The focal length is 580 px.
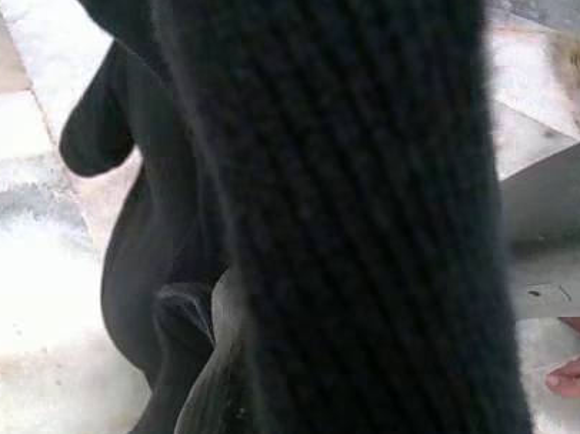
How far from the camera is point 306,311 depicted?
61 millimetres

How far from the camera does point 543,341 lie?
2.879ft

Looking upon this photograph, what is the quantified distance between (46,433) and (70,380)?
0.063 metres

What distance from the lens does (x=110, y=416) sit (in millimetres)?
671

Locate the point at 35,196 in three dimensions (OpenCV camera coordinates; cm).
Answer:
(-34.7, -2.8, 78.1)

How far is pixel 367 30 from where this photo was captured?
5.8cm

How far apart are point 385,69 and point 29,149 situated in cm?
84.6

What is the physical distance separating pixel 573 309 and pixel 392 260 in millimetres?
305

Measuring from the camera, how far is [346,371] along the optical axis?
0.061 meters

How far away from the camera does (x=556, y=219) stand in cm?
29.8

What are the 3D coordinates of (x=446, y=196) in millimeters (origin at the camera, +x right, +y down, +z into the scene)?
(16, -2, 60)

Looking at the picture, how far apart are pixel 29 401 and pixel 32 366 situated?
0.136 ft

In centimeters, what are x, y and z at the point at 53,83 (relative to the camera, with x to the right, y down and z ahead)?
(-35.7, -20.2, 87.0)

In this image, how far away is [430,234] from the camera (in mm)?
60

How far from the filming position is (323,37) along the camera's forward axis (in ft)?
0.189

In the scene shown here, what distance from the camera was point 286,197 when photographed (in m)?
0.060

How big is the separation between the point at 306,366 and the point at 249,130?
0.084ft
